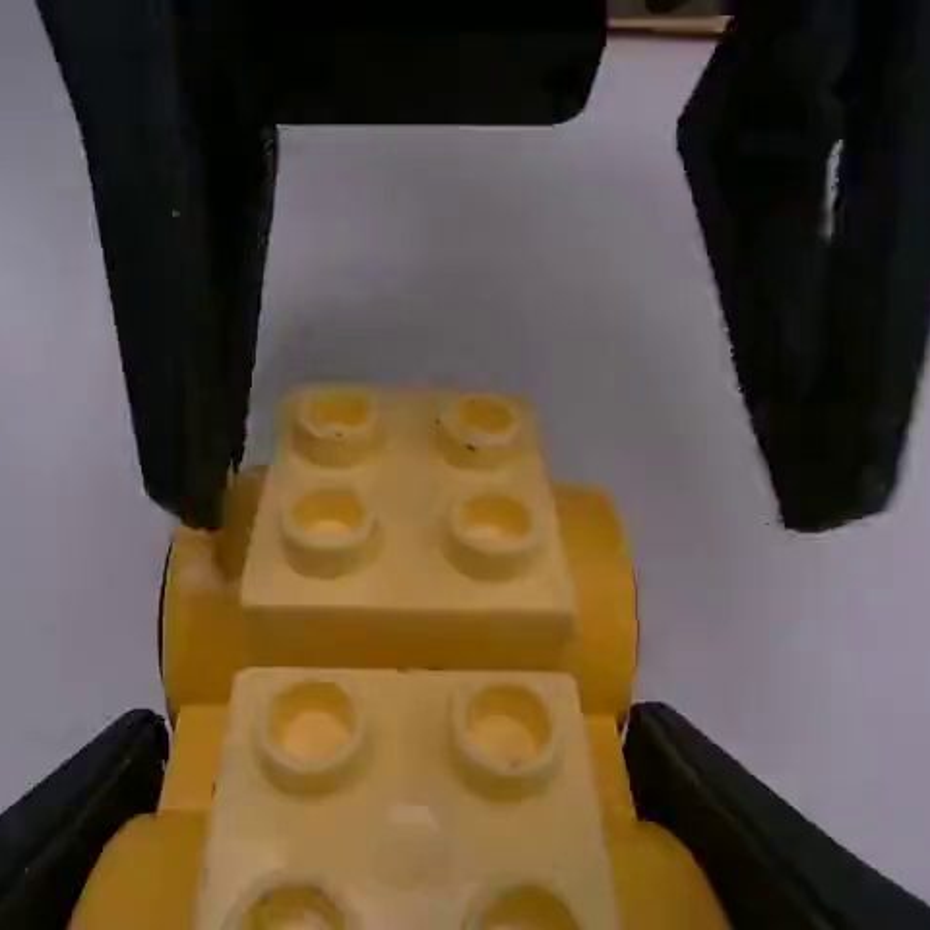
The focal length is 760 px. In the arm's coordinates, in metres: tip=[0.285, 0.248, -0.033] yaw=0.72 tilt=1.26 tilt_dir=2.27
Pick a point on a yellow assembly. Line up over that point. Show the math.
Yellow assembly: at (409, 620)
Going straight down, the gripper lands at: (405, 752)
Offset right in the image ≈ -0.001 m
Offset up in the image ≈ 0.001 m
Image right, in the arm's axes = (cos(yaw), sin(yaw)) = (cos(0.72), sin(0.72)) = (0.752, 0.659)
Image up, in the arm's axes = (-sin(yaw), cos(yaw)) = (-0.659, 0.752)
Move = offset right × image right + offset up × image up = -0.001 × (0.752, 0.659) + 0.001 × (-0.659, 0.752) = (-0.001, 0.000) m
Target = tip + move = (0.285, 0.248) + (-0.001, 0.000) = (0.284, 0.248) m
Length of the move = √((-0.001)² + 0.000²) = 0.001 m
Lined up before moving (within 0.02 m)? 0.001 < 0.02, so yes
